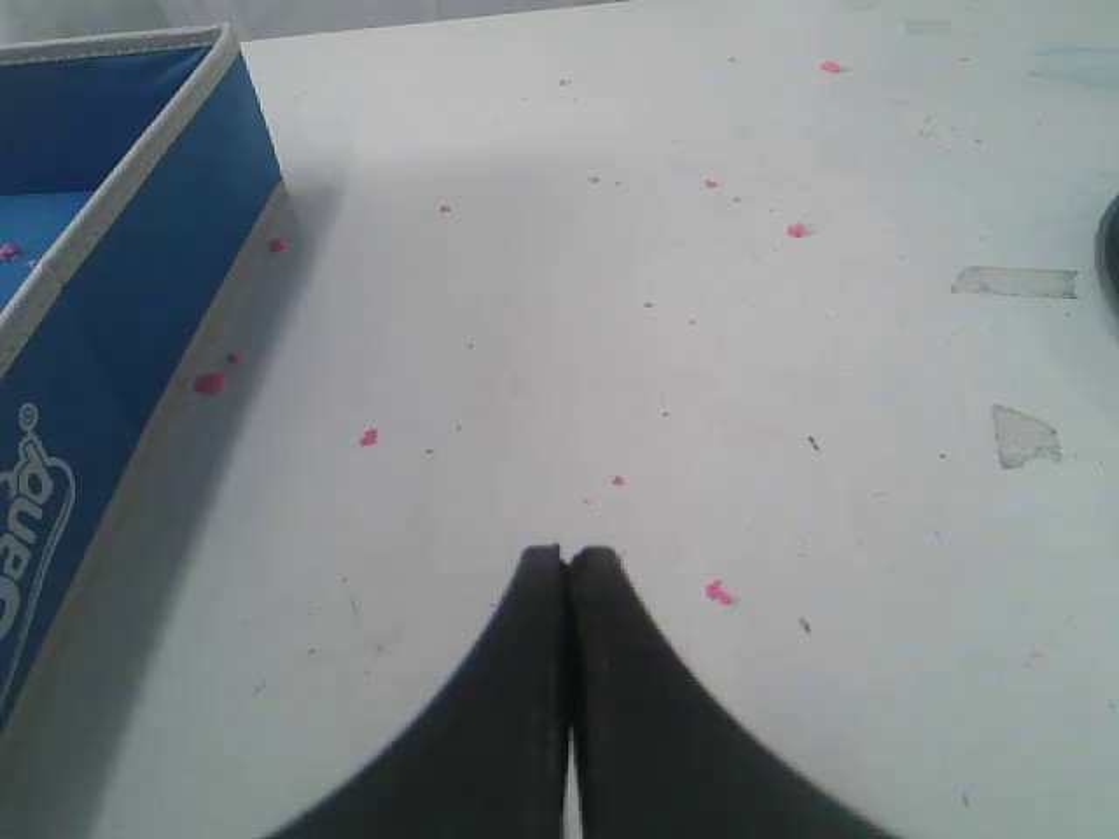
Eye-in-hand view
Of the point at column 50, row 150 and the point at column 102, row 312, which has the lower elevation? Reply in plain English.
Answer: It's the point at column 50, row 150.
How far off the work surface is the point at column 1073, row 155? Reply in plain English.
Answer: It's 0.0 centimetres up.
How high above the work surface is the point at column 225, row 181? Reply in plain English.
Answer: Its height is 4.3 centimetres.
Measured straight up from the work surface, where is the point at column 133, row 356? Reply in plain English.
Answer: It's 3.4 centimetres up.
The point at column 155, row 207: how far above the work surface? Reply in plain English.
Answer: Its height is 6.8 centimetres.
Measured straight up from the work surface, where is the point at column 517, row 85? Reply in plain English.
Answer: Its height is 0.0 centimetres.
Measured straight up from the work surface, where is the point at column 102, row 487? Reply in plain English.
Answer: Its height is 1.7 centimetres.
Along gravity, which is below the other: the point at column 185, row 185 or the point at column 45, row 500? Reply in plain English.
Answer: It's the point at column 45, row 500.
